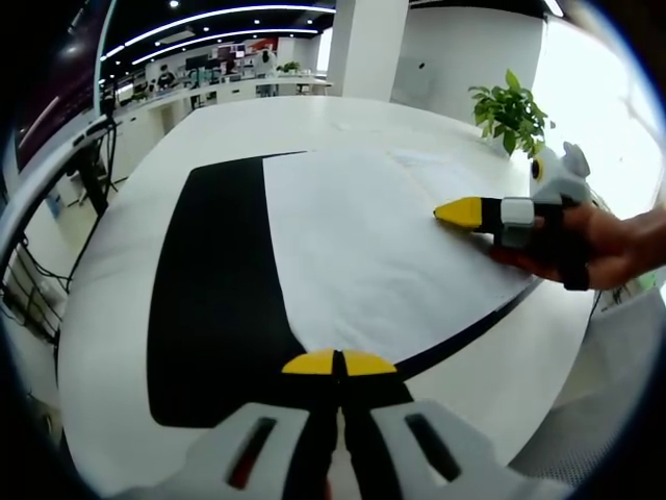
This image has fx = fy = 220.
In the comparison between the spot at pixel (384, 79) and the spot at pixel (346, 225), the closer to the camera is the spot at pixel (346, 225).
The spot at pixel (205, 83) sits 337 cm from the camera.
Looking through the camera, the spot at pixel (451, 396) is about 11 cm away.
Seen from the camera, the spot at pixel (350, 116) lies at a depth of 55 cm.
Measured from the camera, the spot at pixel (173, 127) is 203 cm away.
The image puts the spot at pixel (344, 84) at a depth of 215 cm.
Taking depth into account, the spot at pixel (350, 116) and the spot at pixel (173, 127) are 301 cm apart.
